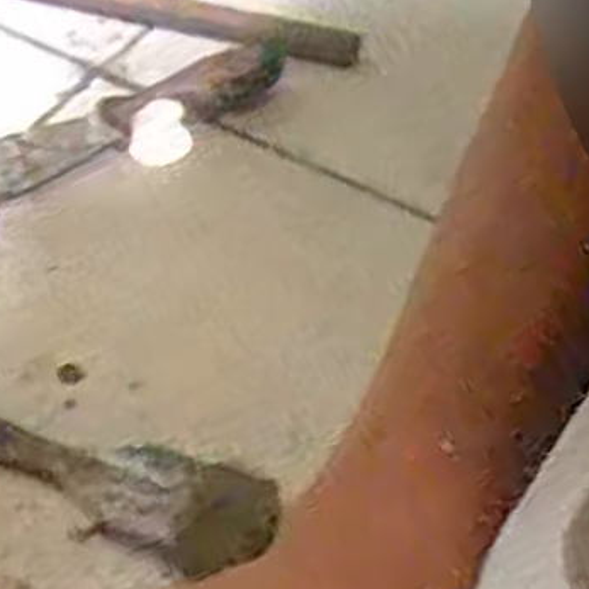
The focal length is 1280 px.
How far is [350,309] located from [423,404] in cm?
24.7

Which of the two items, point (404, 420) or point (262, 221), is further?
point (262, 221)

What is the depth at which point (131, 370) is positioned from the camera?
1.977 feet

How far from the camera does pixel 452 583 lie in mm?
378

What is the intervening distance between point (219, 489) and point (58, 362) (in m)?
0.109

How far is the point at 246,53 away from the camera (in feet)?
2.441

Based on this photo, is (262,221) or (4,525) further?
(262,221)

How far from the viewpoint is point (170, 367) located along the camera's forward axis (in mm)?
610

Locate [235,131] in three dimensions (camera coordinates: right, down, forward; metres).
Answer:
(-0.034, -0.092, 0.721)

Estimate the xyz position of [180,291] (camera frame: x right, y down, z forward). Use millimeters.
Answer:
(-58, -2, 648)

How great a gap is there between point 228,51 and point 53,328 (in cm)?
20.9

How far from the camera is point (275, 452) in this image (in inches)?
22.41

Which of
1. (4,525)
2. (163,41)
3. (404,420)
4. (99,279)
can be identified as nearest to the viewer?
(404,420)

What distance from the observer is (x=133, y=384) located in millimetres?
598

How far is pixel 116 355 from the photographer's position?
60.9 centimetres

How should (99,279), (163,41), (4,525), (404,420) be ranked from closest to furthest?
(404,420), (4,525), (99,279), (163,41)

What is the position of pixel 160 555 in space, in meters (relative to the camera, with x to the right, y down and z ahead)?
(-0.056, 0.108, 0.531)

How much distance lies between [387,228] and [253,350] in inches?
4.27

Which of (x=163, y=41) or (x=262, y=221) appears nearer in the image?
(x=262, y=221)

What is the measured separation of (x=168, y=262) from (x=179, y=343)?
58mm

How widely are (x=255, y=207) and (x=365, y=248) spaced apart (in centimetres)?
6.7

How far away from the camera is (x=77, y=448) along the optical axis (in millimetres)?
566

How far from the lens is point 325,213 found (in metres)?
0.683
